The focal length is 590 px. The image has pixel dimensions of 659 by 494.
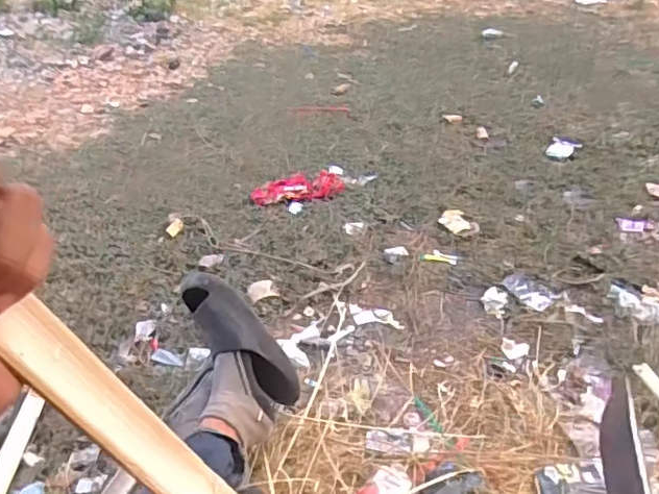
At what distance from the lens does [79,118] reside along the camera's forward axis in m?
2.212

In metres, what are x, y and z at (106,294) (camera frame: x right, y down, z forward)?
(-0.517, 0.110, 1.360)

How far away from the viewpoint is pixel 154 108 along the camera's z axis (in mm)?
2299

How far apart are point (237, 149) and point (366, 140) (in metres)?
0.427

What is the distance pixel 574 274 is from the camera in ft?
4.737

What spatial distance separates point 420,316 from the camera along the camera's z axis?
1.344m

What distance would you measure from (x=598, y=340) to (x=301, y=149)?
1057 mm

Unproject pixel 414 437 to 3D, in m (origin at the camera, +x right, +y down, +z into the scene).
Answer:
(0.150, 0.338, 1.059)

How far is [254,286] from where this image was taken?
1395mm

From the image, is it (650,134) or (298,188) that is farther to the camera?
(650,134)

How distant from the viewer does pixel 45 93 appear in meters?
2.438

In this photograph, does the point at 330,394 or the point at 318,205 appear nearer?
the point at 330,394

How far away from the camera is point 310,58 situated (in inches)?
107.34

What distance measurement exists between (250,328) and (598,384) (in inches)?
27.07

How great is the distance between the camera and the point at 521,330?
131.8 cm

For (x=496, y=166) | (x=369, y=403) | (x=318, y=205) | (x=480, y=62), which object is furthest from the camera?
(x=480, y=62)

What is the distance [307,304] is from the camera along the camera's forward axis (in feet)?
4.455

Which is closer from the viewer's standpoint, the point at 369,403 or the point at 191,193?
the point at 369,403

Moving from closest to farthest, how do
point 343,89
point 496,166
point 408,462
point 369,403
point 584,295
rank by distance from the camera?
point 408,462 < point 369,403 < point 584,295 < point 496,166 < point 343,89

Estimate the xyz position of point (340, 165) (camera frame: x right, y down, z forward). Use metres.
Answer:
(0.033, -0.255, 1.851)

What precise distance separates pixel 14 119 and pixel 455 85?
1.703 metres

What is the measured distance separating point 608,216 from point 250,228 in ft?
3.213

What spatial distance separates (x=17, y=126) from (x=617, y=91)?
7.453ft
